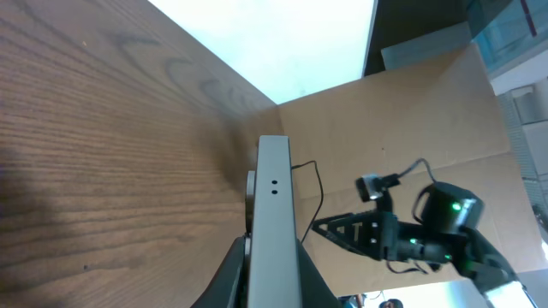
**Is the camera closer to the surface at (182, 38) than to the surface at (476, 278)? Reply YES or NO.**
NO.

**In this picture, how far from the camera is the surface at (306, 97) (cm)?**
117.3 centimeters.

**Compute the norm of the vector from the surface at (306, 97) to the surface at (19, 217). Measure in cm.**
107.2 centimeters.

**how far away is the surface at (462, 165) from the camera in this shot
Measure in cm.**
100.8 centimeters.

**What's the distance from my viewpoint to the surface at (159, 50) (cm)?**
40.4 centimeters.

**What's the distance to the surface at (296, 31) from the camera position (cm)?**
61.6 centimeters.

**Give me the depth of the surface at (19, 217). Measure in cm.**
18.4 centimeters.

